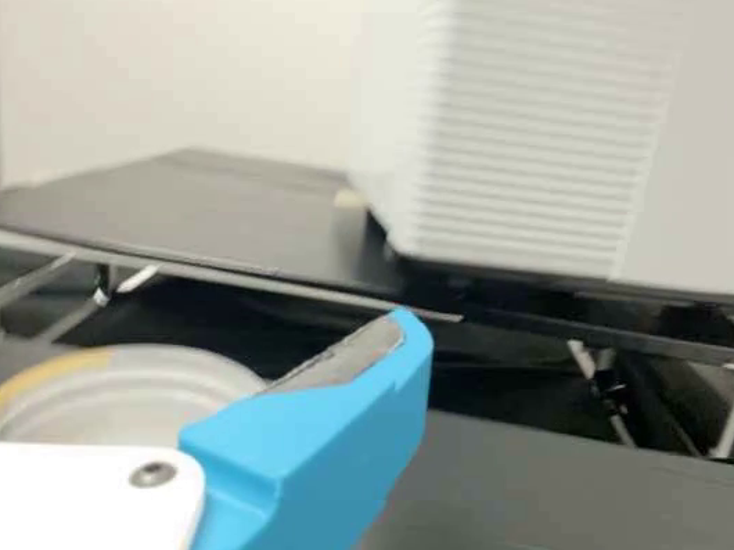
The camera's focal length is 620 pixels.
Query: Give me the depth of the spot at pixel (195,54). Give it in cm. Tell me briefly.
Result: I'd estimate 104.2 centimetres.
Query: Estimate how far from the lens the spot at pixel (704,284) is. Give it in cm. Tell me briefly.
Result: About 38.2 centimetres.
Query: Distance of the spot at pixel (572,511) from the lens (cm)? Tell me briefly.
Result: Maybe 23.7 centimetres.
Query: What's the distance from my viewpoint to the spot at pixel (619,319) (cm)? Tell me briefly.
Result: Roughly 44.3 centimetres.
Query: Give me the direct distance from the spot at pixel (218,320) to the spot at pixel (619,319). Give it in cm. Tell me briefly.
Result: 51.0 centimetres or so.
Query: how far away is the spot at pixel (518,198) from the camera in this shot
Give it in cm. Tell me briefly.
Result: Close to 35.3 centimetres.
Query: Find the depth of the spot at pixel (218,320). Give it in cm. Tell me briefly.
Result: 79.7 centimetres.
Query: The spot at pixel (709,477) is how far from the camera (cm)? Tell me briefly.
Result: 26.7 centimetres, roughly.
